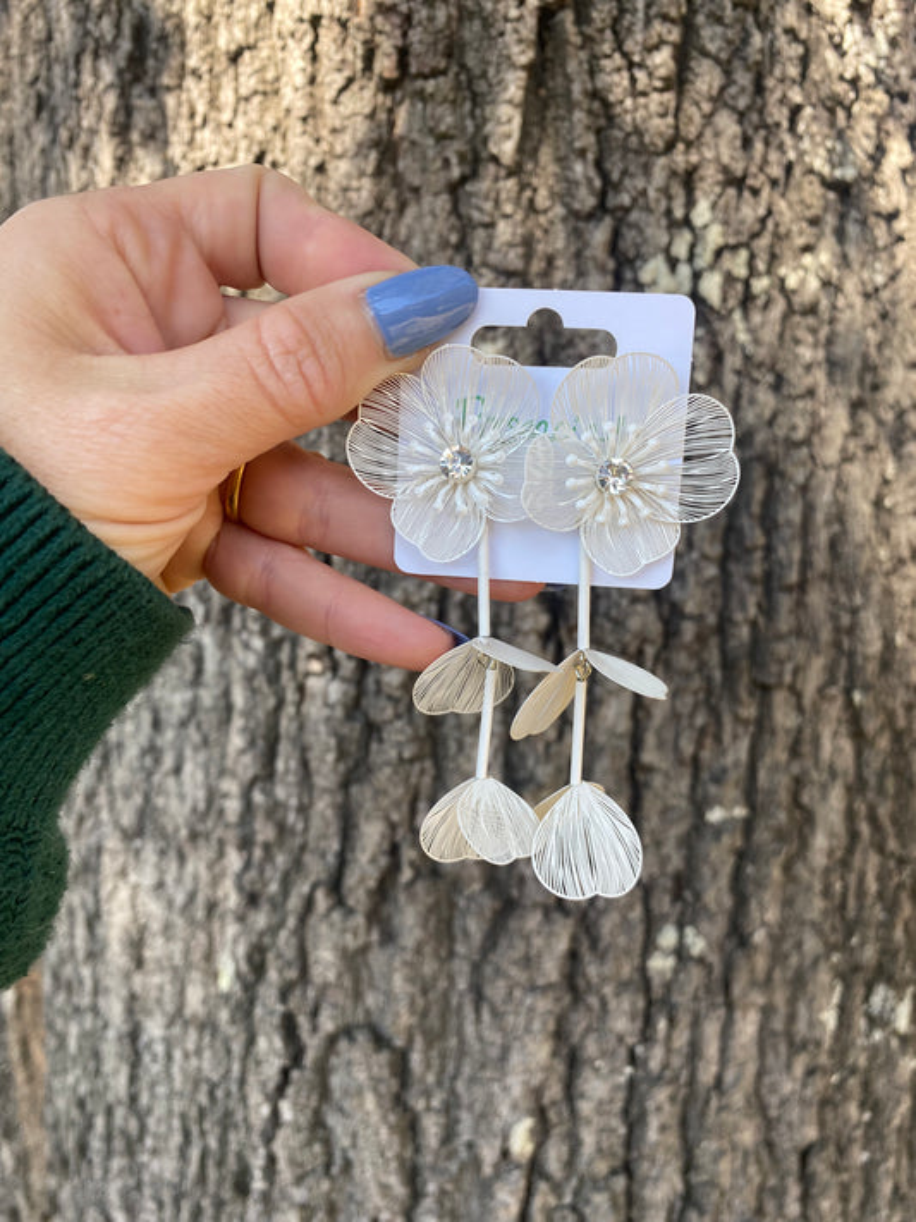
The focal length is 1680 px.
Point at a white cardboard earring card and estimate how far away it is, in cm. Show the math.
Pixel: (629, 337)
Edges: (512, 578), (612, 293)
Size in pixels = sqrt((612 - 512)^2 + (578 - 293)^2) = 302 px
True size ≈ 5.8 cm
Depth = focal length * true size / size in pixels = 1680 * 5.8 / 302 = 32.3 cm
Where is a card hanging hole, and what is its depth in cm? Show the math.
Pixel: (545, 341)
Edges: (473, 339), (616, 344)
Size in pixels = sqrt((616 - 473)^2 + (344 - 339)^2) = 143 px
True size ≈ 3.4 cm
Depth = focal length * true size / size in pixels = 1680 * 3.4 / 143 = 39.9 cm
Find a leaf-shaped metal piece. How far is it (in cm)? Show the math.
Pixel: (586, 846)
Edges: (567, 786), (609, 898)
Size in pixels = sqrt((609 - 567)^2 + (898 - 786)^2) = 120 px
True size ≈ 2.3 cm
Depth = focal length * true size / size in pixels = 1680 * 2.3 / 120 = 32.2 cm
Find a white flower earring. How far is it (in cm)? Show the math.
Pixel: (624, 528)
Edges: (567, 894), (640, 353)
Size in pixels = sqrt((640 - 567)^2 + (894 - 353)^2) = 546 px
True size ≈ 10.3 cm
Depth = focal length * true size / size in pixels = 1680 * 10.3 / 546 = 31.7 cm
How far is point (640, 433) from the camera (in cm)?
31.7
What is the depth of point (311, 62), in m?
0.40
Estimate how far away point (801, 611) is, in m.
0.41
